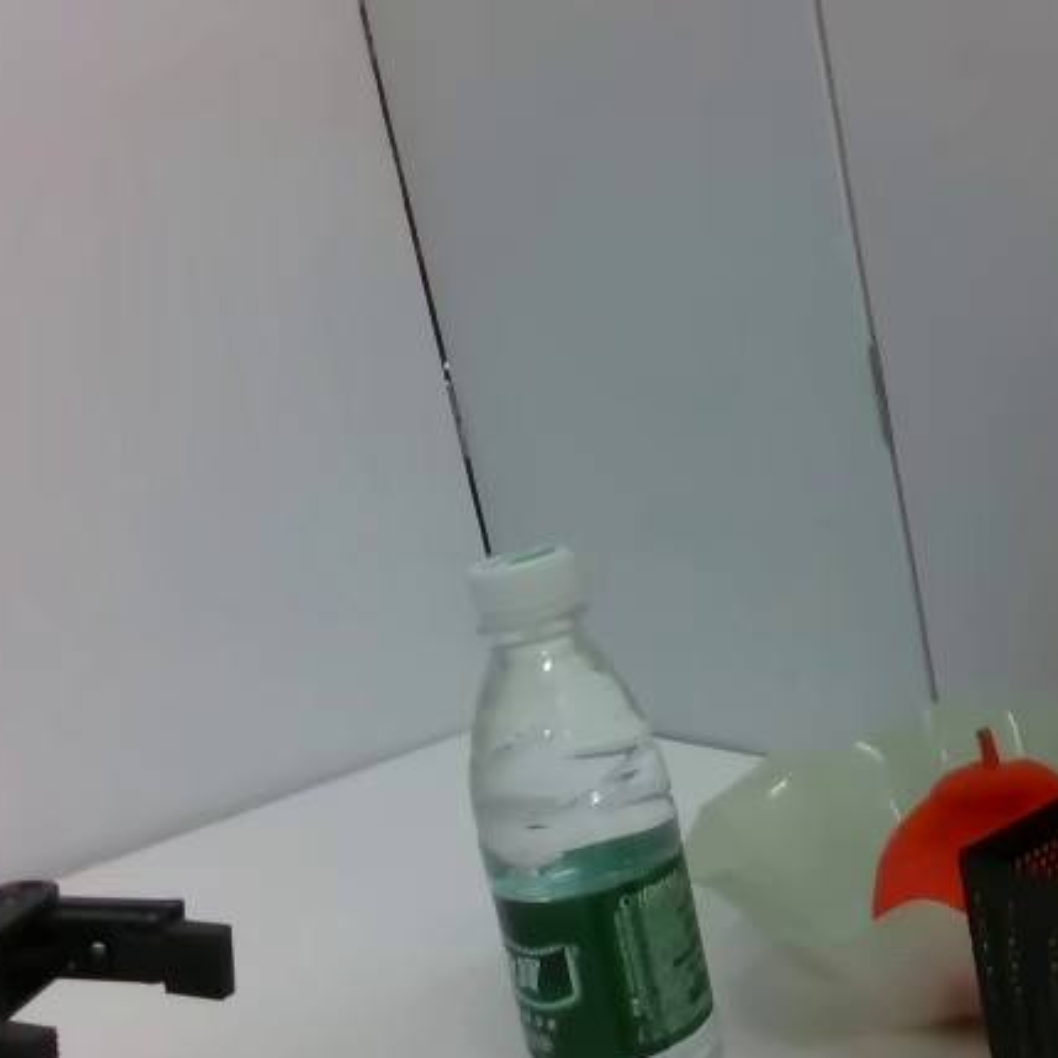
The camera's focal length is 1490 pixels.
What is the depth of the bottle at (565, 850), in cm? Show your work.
Actual size ~ 5.7 cm
Edge pixels: (487, 866), (678, 828)
Apparent size = sqrt((678 - 487)**2 + (866 - 828)**2) = 195 px
Distance = focal length * actual size / apparent size = 1490 * 5.7 / 195 = 43.6 cm
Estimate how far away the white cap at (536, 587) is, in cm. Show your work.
Actual size ~ 3.0 cm
Edge pixels: (473, 600), (577, 579)
Apparent size = sqrt((577 - 473)**2 + (600 - 579)**2) = 106 px
Distance = focal length * actual size / apparent size = 1490 * 3.0 / 106 = 42.2 cm
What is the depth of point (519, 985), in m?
0.451
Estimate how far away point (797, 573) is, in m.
0.736
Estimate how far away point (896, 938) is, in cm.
43.8
